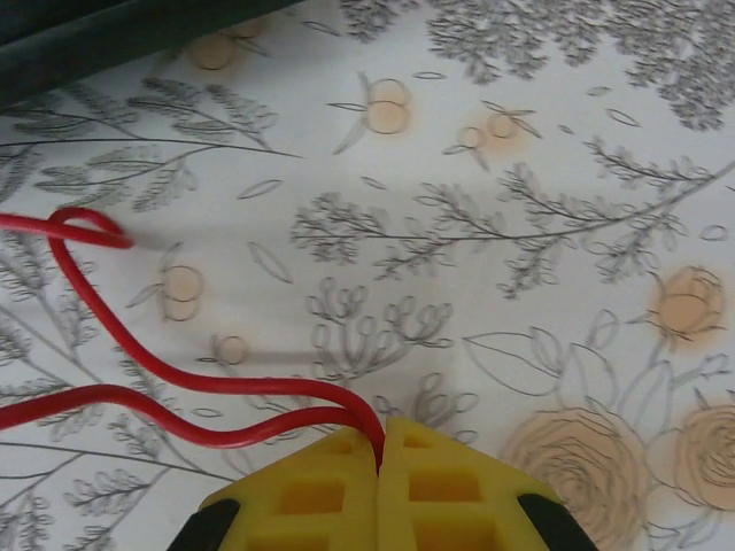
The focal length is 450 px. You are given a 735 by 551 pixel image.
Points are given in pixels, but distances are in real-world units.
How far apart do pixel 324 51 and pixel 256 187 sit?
0.131 feet

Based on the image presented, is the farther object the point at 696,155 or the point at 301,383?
the point at 696,155

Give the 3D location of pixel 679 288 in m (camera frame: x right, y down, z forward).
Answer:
(0.080, 0.004, 0.116)

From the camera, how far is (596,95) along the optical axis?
0.390 ft

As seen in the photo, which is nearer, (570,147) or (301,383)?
(301,383)

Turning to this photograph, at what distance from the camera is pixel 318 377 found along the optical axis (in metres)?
0.11

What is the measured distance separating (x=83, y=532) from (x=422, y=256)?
0.10 m

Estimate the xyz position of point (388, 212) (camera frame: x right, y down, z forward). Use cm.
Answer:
(0.4, -1.6, 11.3)

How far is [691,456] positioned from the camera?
0.11 meters

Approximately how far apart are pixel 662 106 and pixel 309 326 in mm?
111

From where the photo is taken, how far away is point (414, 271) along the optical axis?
11.2 centimetres

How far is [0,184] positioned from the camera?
0.11 m

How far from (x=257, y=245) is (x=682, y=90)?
0.396 feet

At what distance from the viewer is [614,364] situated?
0.11 metres

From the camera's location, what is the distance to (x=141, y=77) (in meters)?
0.11

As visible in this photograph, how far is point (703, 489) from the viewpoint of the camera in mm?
112

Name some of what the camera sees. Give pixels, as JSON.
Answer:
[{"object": "red wire", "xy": [207, 385]}]
